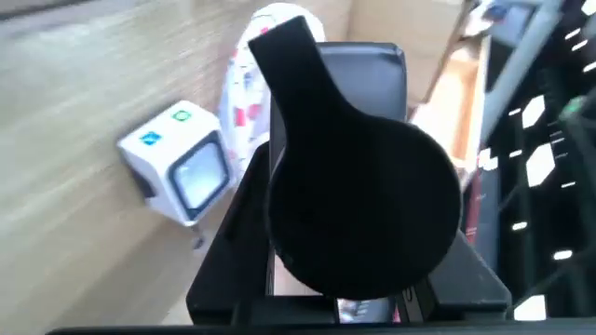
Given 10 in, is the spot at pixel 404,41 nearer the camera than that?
No.
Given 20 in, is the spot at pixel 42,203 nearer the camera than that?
Yes.
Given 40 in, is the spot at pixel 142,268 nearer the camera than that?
Yes.
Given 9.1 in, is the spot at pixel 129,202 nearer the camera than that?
No.
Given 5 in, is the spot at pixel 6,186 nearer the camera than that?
No.
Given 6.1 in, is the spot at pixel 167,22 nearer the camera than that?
No.
